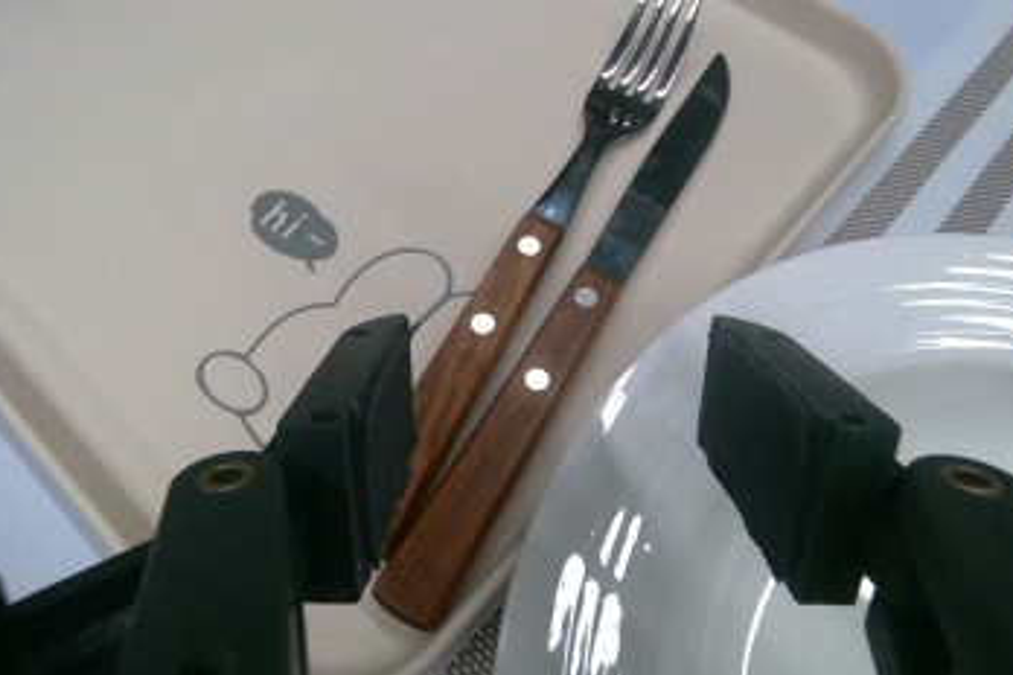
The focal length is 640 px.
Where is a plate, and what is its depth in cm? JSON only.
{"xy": [970, 327], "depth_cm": 14.4}
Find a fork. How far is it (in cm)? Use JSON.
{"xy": [630, 88], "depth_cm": 21.0}
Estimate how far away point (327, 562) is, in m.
0.072
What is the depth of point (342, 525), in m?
0.071
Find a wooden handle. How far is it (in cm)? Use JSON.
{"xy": [417, 589], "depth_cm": 13.5}
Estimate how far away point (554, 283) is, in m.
0.179
